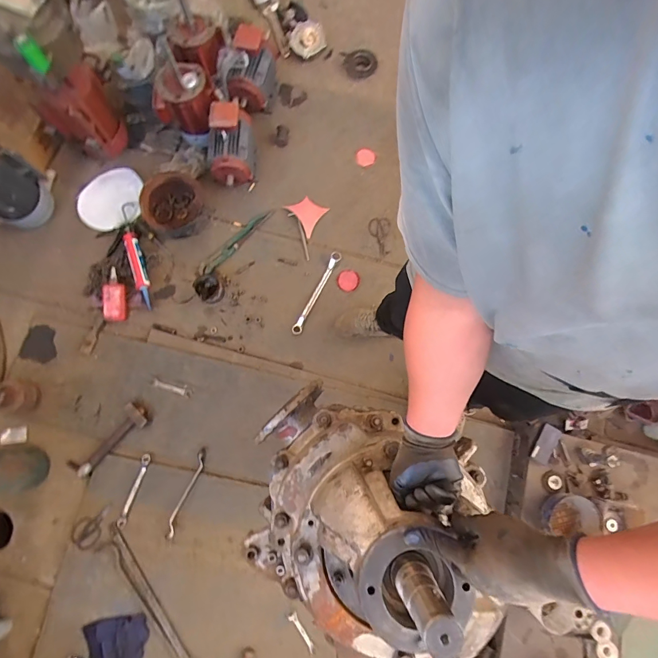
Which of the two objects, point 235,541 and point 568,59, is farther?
point 235,541

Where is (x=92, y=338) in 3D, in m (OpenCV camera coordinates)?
(-0.886, 0.035, 1.400)

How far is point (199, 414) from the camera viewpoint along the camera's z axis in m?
1.419

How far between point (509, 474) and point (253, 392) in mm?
993

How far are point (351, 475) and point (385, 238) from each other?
3.824 feet

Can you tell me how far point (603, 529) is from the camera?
3.958 feet

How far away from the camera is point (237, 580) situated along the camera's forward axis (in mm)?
1289

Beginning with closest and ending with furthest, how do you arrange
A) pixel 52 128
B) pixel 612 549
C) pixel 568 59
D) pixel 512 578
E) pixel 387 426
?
pixel 568 59 < pixel 612 549 < pixel 512 578 < pixel 387 426 < pixel 52 128

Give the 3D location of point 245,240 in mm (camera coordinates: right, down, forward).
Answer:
(-346, -364, 1537)

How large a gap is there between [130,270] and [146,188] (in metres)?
0.322

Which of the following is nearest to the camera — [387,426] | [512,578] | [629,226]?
[629,226]

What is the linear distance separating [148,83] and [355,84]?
0.943m

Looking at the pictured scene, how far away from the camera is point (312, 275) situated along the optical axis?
1529 millimetres

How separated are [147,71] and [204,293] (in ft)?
3.191

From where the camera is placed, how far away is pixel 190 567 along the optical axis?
50.65 inches

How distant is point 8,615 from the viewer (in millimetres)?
1271

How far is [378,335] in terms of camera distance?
141.2 cm

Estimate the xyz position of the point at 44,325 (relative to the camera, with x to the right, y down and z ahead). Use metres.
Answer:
(-1.111, -0.015, 1.460)

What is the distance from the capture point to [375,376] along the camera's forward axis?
4.772 ft

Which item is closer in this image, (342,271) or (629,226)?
(629,226)

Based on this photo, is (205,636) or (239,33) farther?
(239,33)

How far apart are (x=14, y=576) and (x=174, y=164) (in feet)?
5.413

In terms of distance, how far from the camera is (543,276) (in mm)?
272
